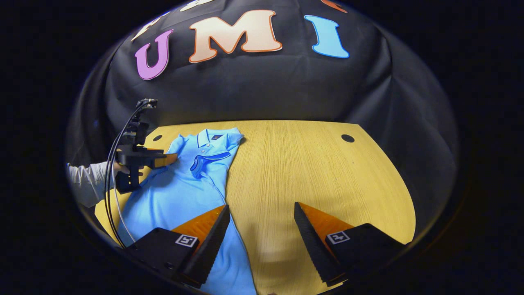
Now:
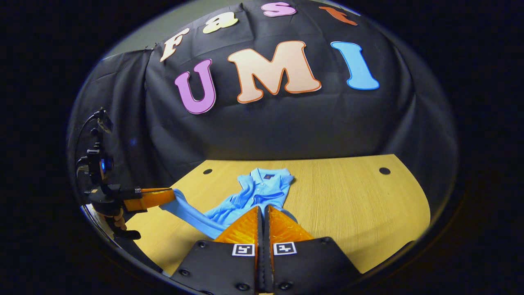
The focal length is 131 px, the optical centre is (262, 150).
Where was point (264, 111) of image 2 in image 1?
[216, 70]
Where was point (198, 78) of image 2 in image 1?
[156, 46]
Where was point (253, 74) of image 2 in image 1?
[210, 37]
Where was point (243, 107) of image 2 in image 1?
[195, 67]
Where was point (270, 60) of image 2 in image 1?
[232, 24]
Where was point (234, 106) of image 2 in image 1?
[186, 67]
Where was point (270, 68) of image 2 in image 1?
[229, 31]
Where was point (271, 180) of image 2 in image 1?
[218, 140]
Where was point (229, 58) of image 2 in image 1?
[191, 26]
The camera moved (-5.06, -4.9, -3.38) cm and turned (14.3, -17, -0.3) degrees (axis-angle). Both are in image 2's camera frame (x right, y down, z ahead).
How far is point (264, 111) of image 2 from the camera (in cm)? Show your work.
In image 1: (216, 70)
Lens distortion: too large to triangulate
Depth by eye ≈ 53.3 cm
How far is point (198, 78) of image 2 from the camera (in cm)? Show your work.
In image 1: (156, 46)
Lens distortion: too large to triangulate
Depth by eye ≈ 49.5 cm
